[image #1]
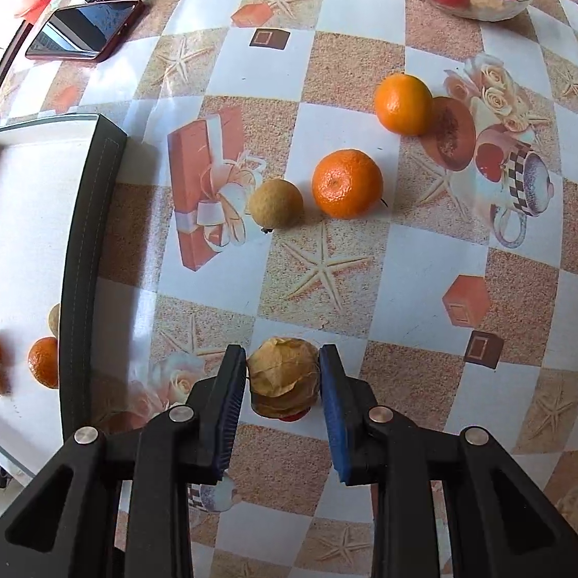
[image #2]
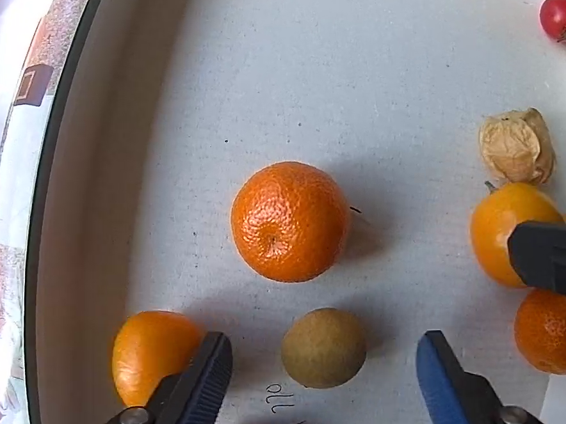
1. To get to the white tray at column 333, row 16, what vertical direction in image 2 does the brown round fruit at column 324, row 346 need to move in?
up
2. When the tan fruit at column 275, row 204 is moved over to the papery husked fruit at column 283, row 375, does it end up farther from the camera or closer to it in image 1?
closer
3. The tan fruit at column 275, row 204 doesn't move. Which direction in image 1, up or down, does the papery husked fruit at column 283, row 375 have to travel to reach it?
up
